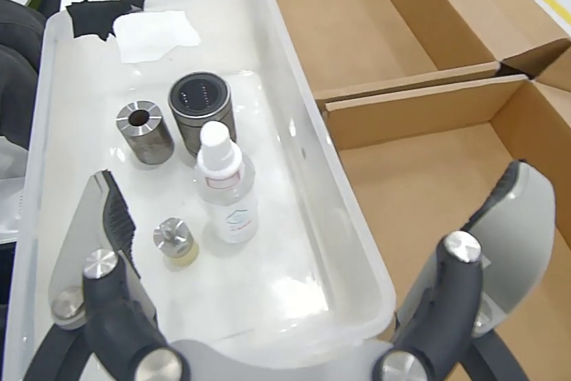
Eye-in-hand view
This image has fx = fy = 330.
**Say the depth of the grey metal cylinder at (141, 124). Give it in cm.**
29.7 cm

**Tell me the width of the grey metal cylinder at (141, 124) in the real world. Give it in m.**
0.034 m

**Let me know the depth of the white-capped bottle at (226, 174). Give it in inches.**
7.5 in

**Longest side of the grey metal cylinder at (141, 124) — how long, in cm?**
6.0 cm

